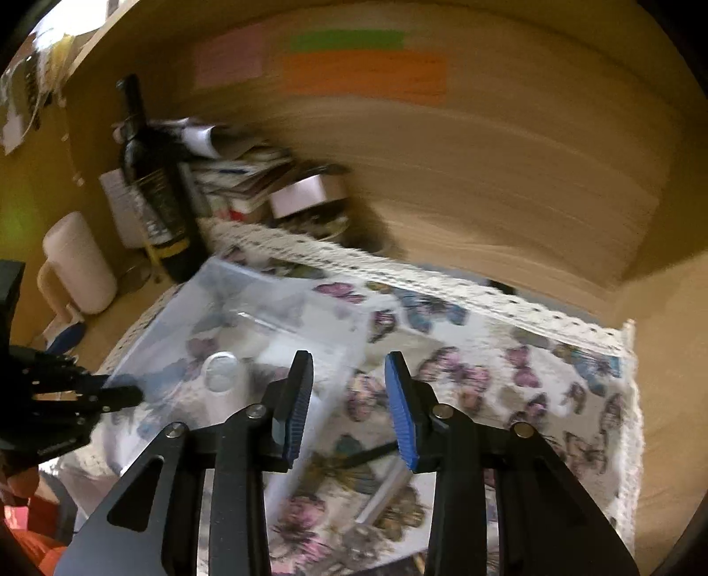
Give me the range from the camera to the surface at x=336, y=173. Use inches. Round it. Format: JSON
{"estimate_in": 13}
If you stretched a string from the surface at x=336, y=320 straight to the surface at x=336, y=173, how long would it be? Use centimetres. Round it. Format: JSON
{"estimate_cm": 19}
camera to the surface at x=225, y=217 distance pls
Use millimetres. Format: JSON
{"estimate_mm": 320}
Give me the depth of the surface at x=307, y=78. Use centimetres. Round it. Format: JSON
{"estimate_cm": 26}
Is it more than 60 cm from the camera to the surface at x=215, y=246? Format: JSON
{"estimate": false}
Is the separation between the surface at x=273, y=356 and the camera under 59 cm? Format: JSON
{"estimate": true}
